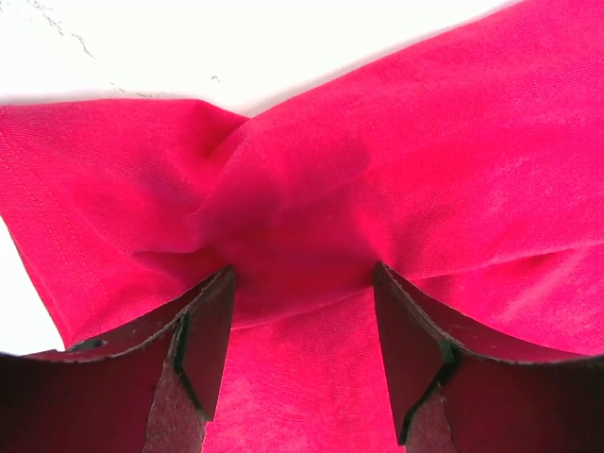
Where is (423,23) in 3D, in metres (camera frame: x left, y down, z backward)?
(-0.040, -0.070, -0.126)

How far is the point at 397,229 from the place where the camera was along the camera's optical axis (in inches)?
5.52

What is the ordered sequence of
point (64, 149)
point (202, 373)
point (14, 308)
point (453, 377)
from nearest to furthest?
point (453, 377)
point (202, 373)
point (64, 149)
point (14, 308)

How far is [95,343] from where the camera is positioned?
75mm

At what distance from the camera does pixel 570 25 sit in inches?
4.62

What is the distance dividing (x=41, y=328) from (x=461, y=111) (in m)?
0.19

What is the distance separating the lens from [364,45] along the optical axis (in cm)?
12.8

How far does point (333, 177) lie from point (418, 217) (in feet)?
0.12

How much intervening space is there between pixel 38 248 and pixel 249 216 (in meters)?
0.09

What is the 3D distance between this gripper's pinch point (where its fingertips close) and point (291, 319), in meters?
0.02

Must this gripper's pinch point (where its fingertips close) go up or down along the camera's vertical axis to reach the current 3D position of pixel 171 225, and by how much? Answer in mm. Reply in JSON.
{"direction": "up", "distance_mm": 20}

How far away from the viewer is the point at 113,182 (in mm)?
130

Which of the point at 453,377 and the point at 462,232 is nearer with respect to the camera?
the point at 453,377

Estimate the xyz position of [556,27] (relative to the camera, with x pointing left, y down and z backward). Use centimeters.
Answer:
(-8.0, -6.5, -11.8)

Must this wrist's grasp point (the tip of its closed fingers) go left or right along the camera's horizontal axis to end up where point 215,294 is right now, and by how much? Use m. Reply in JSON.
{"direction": "left", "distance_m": 0.027}

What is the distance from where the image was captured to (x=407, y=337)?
0.10 metres

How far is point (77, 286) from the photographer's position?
0.15m

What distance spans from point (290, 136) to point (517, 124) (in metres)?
0.08

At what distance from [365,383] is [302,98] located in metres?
0.13

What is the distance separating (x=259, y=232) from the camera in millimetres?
139

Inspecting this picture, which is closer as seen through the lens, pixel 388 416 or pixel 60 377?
pixel 60 377

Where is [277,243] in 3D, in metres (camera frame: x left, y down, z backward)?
(0.011, 0.006, -0.141)

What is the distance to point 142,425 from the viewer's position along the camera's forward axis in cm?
6.7

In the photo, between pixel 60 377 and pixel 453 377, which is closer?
pixel 60 377

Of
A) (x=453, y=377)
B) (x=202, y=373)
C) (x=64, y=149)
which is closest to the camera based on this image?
(x=453, y=377)

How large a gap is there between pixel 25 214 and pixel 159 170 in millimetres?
57

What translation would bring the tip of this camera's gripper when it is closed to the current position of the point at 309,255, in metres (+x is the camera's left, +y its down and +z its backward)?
(-0.002, -0.008, 0.007)
